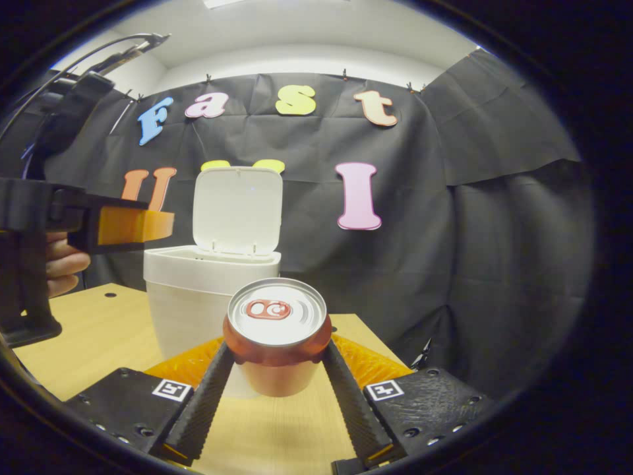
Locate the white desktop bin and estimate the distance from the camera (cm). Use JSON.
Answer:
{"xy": [205, 290], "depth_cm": 22.3}

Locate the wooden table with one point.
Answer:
(93, 330)

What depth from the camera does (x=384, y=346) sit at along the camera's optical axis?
502 millimetres

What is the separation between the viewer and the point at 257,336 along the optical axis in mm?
94

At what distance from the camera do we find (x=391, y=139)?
0.795 m

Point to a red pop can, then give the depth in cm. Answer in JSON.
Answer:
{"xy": [276, 336], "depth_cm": 9.5}

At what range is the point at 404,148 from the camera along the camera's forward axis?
79.3cm

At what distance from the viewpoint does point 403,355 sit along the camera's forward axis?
786mm

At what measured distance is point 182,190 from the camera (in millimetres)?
730

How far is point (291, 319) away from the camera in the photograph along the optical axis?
106 mm

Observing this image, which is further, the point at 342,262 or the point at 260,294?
the point at 342,262

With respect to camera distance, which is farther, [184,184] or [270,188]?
[184,184]

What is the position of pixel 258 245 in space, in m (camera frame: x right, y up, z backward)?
(-0.118, -0.017, -0.418)

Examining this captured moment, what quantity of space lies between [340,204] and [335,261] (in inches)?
9.31

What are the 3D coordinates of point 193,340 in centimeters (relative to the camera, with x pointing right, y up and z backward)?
(-16.5, -16.4, -22.4)

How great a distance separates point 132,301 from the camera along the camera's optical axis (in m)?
0.538

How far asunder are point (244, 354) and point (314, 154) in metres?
0.844

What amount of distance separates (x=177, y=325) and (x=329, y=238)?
614 millimetres

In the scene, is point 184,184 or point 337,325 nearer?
point 337,325

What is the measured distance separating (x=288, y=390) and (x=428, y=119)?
123.6 cm
